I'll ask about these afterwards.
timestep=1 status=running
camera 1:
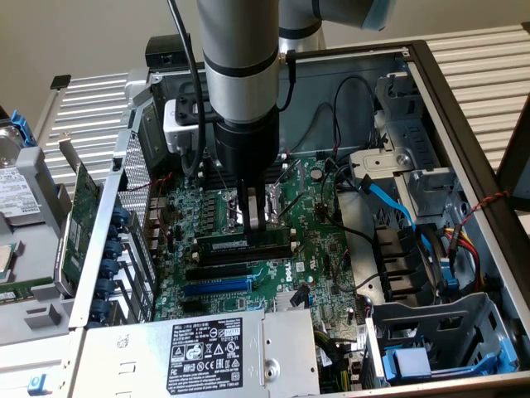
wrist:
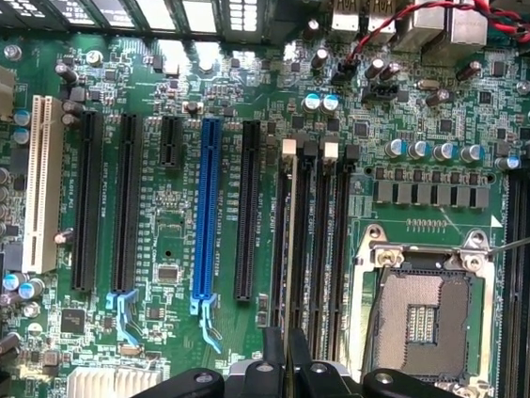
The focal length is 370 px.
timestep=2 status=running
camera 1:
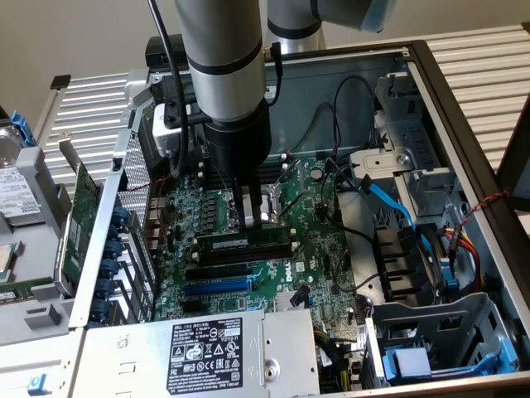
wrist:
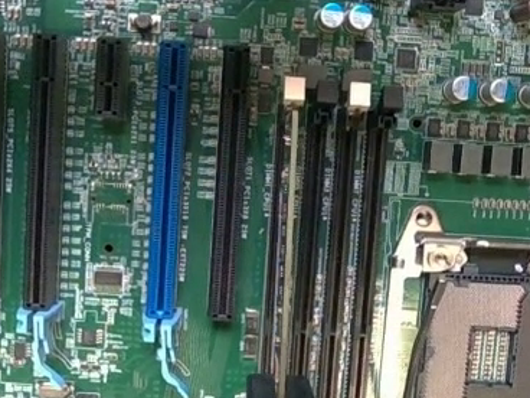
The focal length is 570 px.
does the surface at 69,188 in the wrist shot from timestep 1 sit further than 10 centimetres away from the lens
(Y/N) Y.
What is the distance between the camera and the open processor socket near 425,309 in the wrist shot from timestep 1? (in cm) 19.7 centimetres.
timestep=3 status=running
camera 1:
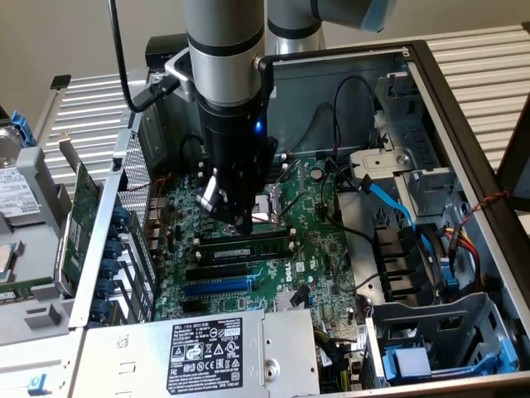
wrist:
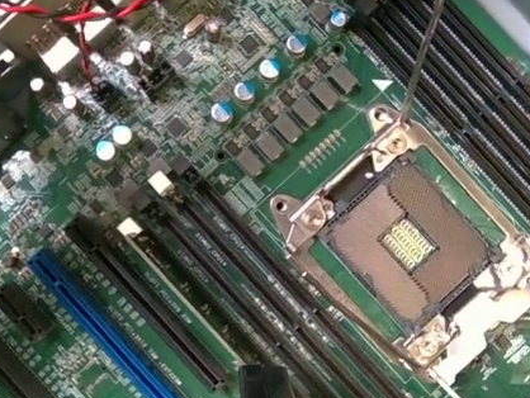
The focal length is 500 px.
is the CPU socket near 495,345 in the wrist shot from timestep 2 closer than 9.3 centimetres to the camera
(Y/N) N.
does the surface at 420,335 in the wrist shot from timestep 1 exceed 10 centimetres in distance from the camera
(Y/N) Y.
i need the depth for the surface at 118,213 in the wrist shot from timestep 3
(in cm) 20.5 centimetres.
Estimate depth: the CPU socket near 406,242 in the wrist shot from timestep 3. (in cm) 21.3 centimetres.
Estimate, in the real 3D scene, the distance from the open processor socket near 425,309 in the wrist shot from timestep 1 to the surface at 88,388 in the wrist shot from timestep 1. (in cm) 17.9 centimetres.
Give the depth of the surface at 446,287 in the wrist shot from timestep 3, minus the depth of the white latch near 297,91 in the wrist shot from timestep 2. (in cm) 3.9 centimetres.
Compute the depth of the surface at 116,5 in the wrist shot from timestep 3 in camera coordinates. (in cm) 18.0 centimetres.
